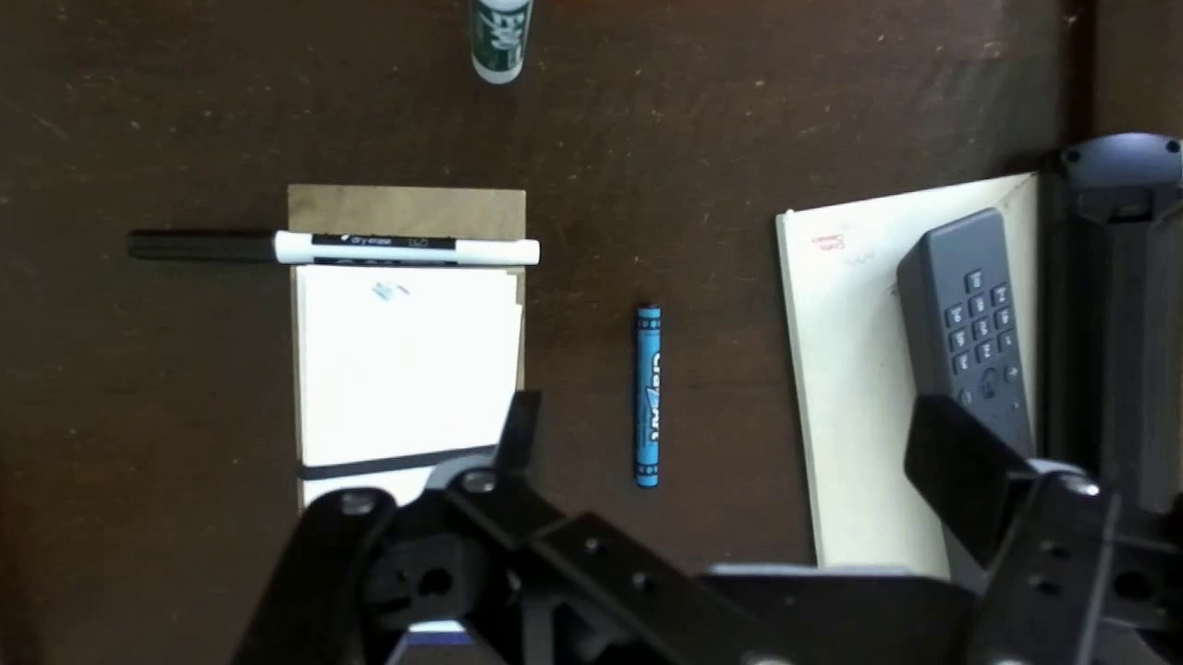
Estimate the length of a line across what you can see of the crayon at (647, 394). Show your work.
Actual size ≈ 7.5 cm
Endpoints: (646, 488), (648, 305)
Apparent size = √((648 - 646)² + (488 - 305)²) = 183 px
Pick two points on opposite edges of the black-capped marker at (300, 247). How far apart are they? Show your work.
Actual size ≈ 13.5 cm
Endpoints: (127, 241), (538, 257)
Apparent size = √((538 - 127)² + (257 - 241)²) = 411 px
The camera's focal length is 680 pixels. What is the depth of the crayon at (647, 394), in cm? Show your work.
Depth = focal length · actual size / apparent size = 680 · 7.5 / 183 = 27.9 cm
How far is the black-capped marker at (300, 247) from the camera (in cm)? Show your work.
Depth = focal length · actual size / apparent size = 680 · 13.5 / 411 = 22.3 cm
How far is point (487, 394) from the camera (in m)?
0.24
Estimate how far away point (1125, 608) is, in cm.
11.5
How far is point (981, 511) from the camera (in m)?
0.13
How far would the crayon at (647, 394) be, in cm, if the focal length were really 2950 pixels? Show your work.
Depth = focal length · actual size / apparent size = 2950 · 7.5 / 183 = 120.9 cm
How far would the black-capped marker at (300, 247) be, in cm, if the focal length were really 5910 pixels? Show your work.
Depth = focal length · actual size / apparent size = 5910 · 13.5 / 411 = 194.1 cm
